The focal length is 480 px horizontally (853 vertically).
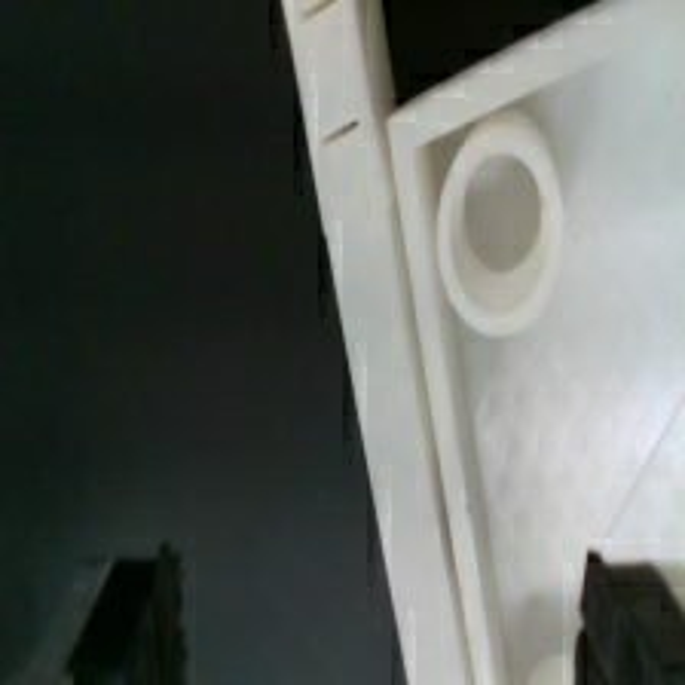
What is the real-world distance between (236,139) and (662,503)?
0.537 feet

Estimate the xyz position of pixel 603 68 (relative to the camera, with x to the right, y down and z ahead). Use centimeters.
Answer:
(7.3, -4.3, 13.7)

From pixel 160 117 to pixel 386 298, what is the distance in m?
0.105

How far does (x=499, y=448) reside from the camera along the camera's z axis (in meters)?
0.170

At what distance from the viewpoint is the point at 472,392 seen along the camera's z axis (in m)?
0.169

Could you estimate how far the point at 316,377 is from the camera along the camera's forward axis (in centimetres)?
19.3

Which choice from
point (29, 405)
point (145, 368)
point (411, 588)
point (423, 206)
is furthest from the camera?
point (29, 405)

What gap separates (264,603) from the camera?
22.7 centimetres

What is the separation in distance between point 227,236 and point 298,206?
0.106ft

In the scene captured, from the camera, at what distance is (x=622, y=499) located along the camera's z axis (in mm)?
162

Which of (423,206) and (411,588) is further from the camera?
(411,588)

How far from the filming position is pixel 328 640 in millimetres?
219

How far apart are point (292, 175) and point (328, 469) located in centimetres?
6.9

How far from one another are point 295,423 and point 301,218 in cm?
5.0

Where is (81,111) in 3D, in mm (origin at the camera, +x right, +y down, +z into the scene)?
(-111, -53, 203)

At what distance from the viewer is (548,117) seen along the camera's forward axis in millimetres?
144

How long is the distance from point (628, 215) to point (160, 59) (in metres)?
0.166

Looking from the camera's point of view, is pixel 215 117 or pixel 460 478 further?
pixel 215 117

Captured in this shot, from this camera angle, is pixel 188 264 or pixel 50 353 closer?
pixel 188 264

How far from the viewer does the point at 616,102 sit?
138 millimetres

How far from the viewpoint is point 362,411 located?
0.157 metres

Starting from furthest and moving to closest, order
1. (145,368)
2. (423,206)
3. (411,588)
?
(145,368) > (411,588) > (423,206)

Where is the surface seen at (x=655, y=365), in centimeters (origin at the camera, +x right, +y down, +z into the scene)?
(9.5, 0.5, 15.0)
